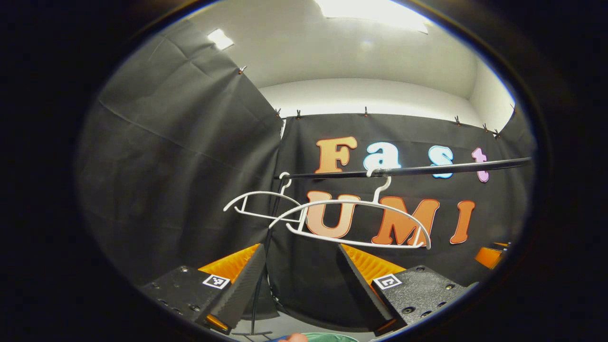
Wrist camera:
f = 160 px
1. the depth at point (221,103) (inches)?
Point (221,103) sits about 16.3 in away.
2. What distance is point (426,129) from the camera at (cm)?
Point (426,129) sits about 52.3 cm away.
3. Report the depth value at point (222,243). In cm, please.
Close to 40.4 cm.
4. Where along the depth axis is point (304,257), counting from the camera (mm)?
Roughly 542 mm from the viewpoint.
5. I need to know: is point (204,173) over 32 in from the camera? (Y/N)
N
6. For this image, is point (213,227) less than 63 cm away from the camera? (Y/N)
Y
